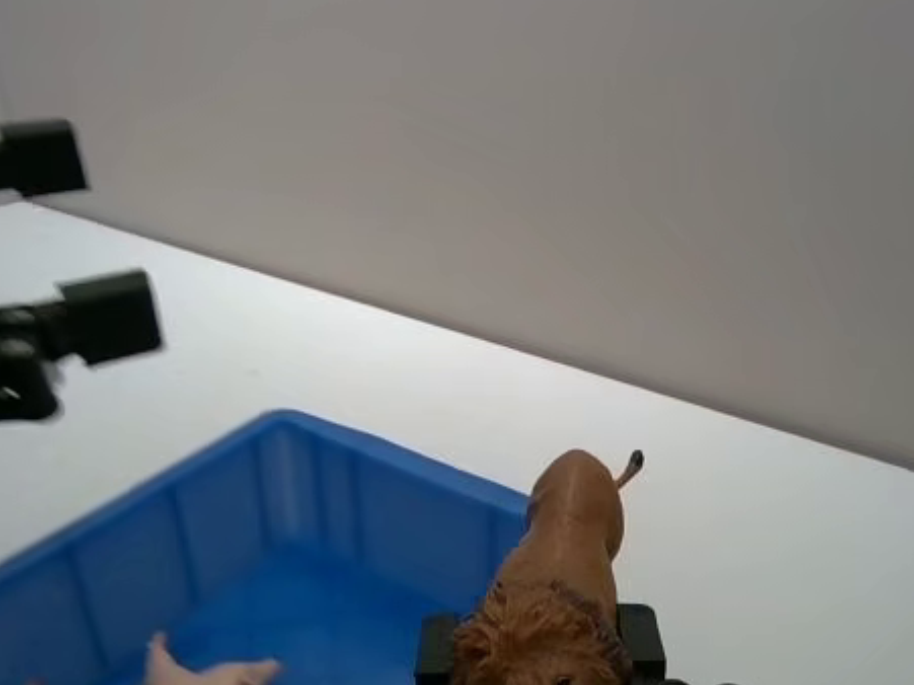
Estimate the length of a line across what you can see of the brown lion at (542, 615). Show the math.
Physical size ≈ 2.7 cm
Edges: (485, 596), (621, 643)
Size in the image = sqrt((621 - 485)^2 + (643 - 596)^2) = 144 px
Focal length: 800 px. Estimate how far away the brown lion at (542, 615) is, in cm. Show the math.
Depth = focal length * physical size / size in the image = 800 * 2.7 / 144 = 15.0 cm
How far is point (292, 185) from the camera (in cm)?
63.3
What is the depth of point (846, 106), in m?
0.428
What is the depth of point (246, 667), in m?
0.305
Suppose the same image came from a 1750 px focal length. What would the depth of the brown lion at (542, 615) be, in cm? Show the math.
Depth = focal length * physical size / size in the image = 1750 * 2.7 / 144 = 32.8 cm
